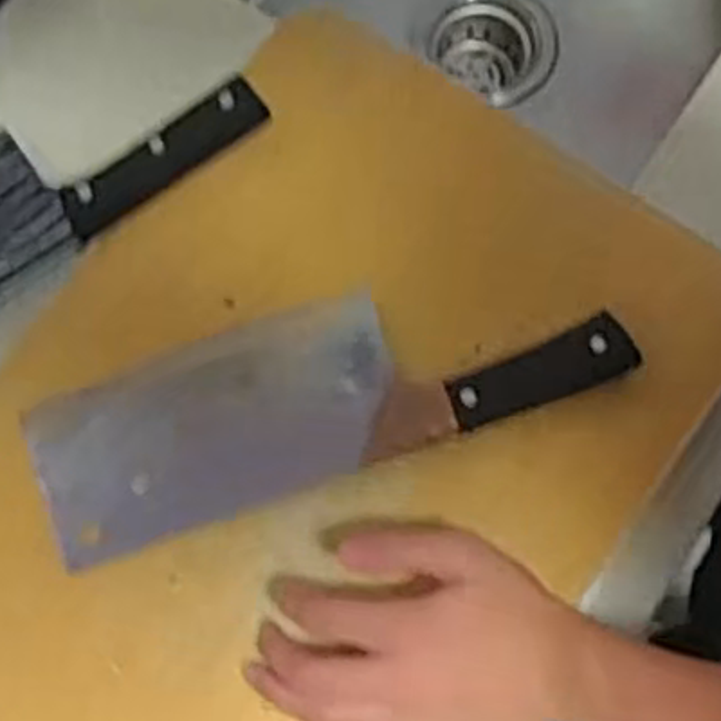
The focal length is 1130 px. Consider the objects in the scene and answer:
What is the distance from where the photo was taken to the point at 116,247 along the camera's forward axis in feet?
1.861

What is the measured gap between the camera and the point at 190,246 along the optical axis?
0.568m

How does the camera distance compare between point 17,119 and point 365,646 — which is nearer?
point 365,646

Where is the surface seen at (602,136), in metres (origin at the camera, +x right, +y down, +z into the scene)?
(0.180, -0.164, 0.852)

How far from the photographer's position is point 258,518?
527 mm

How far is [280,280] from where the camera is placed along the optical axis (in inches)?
22.33

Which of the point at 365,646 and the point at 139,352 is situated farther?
the point at 139,352

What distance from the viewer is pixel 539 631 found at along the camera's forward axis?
464mm

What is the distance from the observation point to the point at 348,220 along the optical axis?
1.888 feet

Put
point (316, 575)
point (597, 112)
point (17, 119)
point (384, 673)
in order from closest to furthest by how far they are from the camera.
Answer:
1. point (384, 673)
2. point (316, 575)
3. point (17, 119)
4. point (597, 112)

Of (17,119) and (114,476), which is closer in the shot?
(114,476)

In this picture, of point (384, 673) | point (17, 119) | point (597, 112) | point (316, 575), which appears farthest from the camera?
point (597, 112)

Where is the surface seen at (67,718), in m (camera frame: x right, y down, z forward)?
(-0.132, 0.161, 0.495)

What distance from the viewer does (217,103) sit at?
576mm

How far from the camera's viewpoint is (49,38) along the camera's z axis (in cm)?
62.2

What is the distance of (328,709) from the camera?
1.557 feet

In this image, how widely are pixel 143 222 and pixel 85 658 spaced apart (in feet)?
0.706

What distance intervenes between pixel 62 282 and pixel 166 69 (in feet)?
0.426

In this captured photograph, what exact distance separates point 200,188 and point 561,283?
187 millimetres

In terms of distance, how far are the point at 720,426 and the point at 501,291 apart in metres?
0.126

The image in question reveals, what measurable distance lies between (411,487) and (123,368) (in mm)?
151

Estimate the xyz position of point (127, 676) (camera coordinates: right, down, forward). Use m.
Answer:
(-0.107, 0.145, 0.503)

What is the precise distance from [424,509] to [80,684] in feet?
0.584
